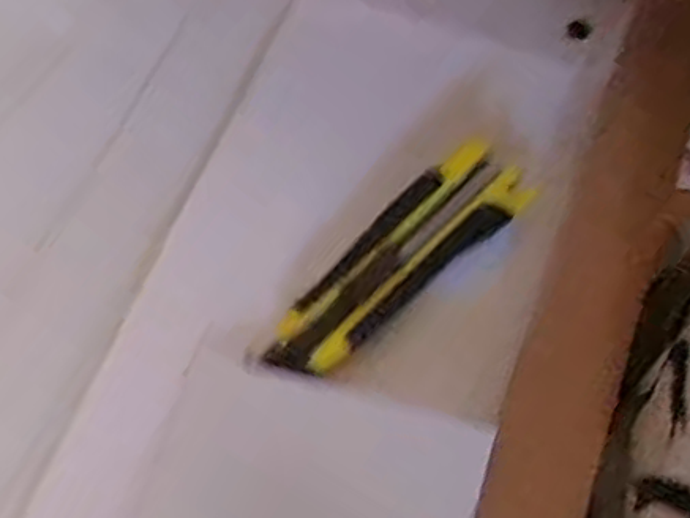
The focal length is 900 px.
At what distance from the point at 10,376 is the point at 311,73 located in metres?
0.25

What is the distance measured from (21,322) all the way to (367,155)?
223 millimetres

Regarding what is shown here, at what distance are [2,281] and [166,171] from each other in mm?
113

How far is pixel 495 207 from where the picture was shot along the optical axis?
37.8cm

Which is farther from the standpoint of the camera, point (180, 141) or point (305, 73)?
point (180, 141)

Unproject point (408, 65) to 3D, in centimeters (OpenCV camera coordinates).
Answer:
(3.0, -9.0, 41.8)

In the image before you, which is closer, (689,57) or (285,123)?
(689,57)

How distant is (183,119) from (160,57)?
0.03m

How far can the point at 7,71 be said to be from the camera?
0.48m

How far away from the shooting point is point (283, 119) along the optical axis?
0.45m

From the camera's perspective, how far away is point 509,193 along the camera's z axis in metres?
0.38

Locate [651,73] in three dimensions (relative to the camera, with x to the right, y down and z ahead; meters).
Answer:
(0.130, -0.079, 0.374)

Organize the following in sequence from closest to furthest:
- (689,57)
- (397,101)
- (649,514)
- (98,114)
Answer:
(649,514)
(689,57)
(397,101)
(98,114)

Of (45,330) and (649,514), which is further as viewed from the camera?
(45,330)

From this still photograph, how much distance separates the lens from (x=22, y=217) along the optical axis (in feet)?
1.67

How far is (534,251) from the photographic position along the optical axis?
1.252 ft

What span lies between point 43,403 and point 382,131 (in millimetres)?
252

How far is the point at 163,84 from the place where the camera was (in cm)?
47.0

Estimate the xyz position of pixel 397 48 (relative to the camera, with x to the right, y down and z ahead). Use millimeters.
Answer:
(24, -97, 414)

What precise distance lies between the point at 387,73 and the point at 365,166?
0.170 ft

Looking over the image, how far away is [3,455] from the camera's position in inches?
20.35

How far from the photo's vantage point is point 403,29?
16.07 inches

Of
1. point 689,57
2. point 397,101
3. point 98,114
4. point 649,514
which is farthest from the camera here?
point 98,114
